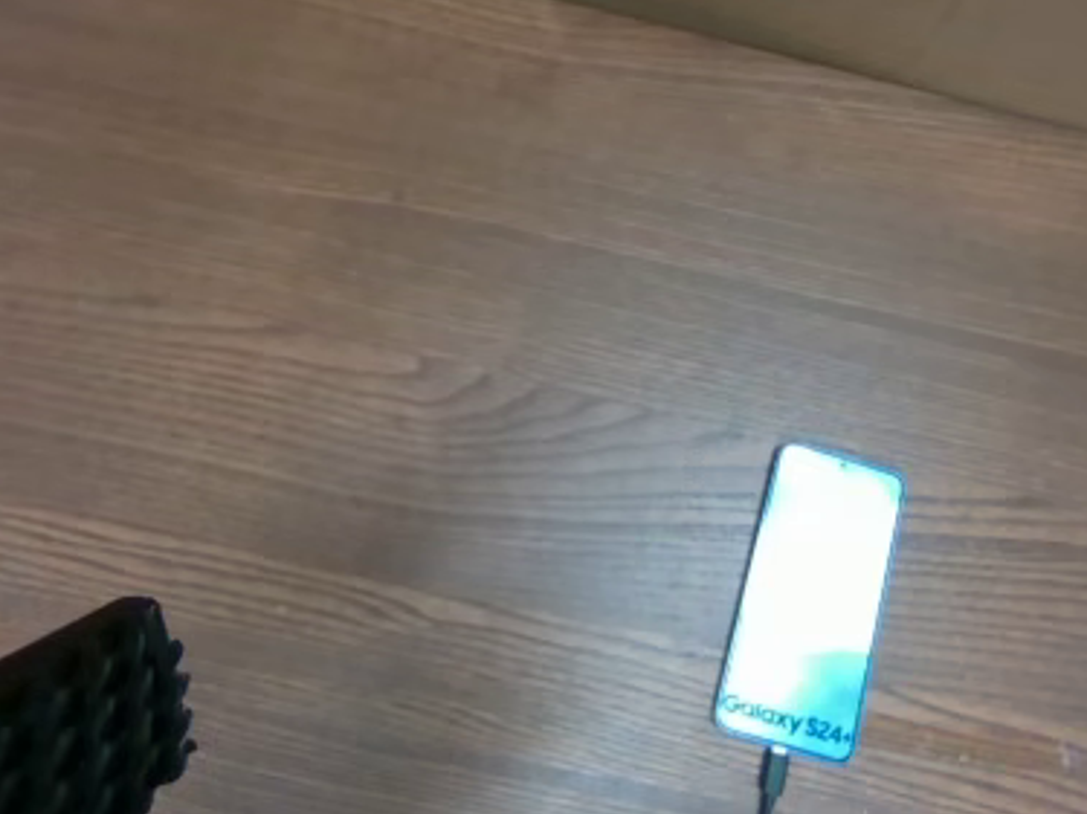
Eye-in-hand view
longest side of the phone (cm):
15.7
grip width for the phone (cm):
7.8
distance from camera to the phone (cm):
50.0
